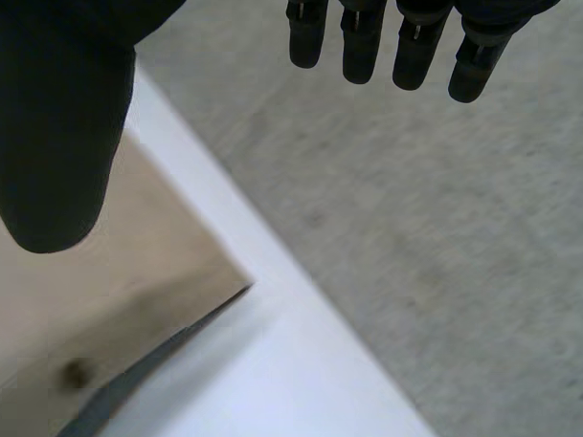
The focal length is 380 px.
distance from camera to the spot at pixel (325, 275)?
A: 19 centimeters B: 34 centimeters C: 63 centimeters
C
How far away from the viewer does the spot at pixel (389, 242) sit?
A: 59 centimeters B: 148 centimeters C: 37 centimeters D: 93 centimeters
A
Roughly how far is the spot at pixel (387, 406) from the spot at pixel (468, 230) in the actual scene?
A: 28 centimeters B: 18 centimeters
A
Estimate how far from the lens the spot at pixel (375, 135) is.
A: 57 centimeters B: 39 centimeters C: 84 centimeters
A
Find the depth of the spot at pixel (462, 235).
A: 55 centimeters B: 38 centimeters C: 78 centimeters D: 27 centimeters
A
Find the distance between the spot at pixel (193, 166) and the camera.
A: 115 centimeters B: 221 centimeters C: 31 centimeters D: 60 centimeters
D
How far into the scene is the spot at pixel (387, 406), counting from the camera?
A: 27 centimeters B: 54 centimeters
B
More than 100 centimeters between the camera and the spot at pixel (468, 230)?
A: No B: Yes
A
